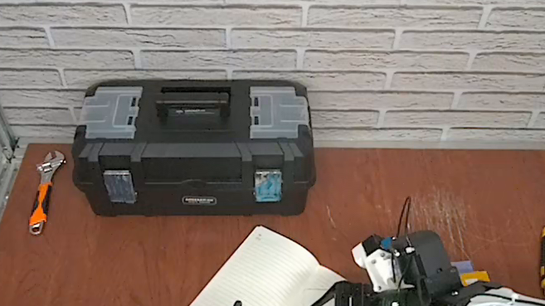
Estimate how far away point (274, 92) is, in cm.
107.0
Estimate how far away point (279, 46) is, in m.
1.096
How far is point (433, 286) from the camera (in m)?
0.758
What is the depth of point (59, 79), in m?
1.153
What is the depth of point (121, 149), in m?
0.981
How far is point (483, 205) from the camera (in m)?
1.137
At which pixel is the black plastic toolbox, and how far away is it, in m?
(142, 147), 0.980 m
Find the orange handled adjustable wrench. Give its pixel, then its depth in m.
(40, 208), 1.109 m
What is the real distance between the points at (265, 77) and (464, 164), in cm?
43.6
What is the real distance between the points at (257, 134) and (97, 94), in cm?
29.8
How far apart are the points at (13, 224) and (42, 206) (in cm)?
6.0
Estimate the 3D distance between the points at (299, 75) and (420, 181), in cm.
31.5
